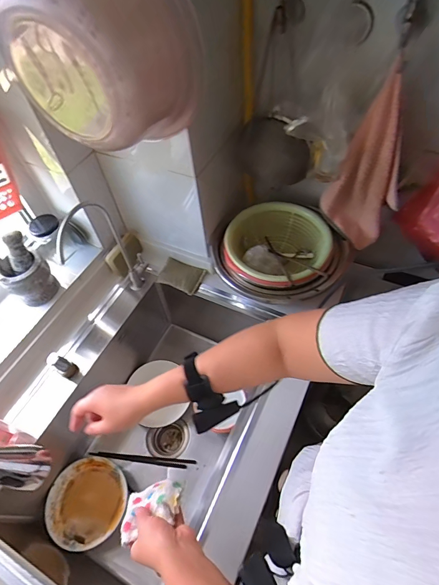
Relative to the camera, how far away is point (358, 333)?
0.339m

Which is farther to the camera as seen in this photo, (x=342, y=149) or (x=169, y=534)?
(x=342, y=149)

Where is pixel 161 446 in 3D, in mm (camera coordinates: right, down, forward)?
(-154, 408, 924)

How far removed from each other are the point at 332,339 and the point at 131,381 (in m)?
0.694

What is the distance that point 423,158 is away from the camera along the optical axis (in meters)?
0.707

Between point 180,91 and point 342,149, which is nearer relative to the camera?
point 180,91

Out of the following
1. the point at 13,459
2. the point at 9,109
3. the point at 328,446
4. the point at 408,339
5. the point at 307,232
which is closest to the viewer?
the point at 408,339

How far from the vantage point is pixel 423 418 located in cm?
24.8

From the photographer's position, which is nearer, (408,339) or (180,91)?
(408,339)

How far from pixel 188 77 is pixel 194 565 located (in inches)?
25.16

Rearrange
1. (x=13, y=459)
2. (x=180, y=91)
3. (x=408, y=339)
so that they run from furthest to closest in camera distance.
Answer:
1. (x=180, y=91)
2. (x=13, y=459)
3. (x=408, y=339)

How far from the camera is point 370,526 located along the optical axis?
251 mm

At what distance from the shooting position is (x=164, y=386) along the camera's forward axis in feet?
1.589

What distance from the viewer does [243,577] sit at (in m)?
0.397

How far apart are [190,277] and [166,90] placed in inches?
19.31

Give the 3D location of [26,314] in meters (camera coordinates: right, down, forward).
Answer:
(-0.460, 0.053, 0.832)

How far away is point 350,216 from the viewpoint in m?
0.825

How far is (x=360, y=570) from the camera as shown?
0.814ft

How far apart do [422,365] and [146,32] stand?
49.8 cm

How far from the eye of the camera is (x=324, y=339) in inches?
15.05

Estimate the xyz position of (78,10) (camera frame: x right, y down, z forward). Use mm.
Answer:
(-161, -322, 400)

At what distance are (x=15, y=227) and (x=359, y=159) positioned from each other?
837mm

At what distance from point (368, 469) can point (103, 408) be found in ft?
1.202
